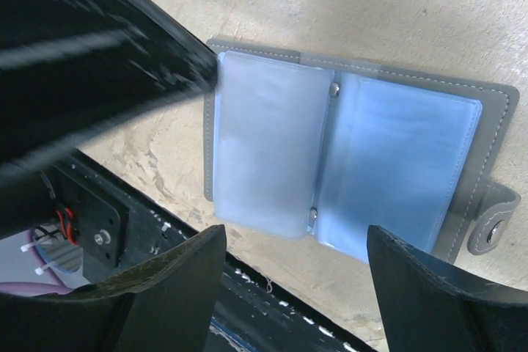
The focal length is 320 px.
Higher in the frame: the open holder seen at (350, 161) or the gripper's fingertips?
The open holder seen at (350, 161)

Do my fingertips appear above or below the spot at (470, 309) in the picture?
Above

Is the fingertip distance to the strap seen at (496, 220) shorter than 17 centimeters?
Yes

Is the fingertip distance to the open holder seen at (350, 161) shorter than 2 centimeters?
No

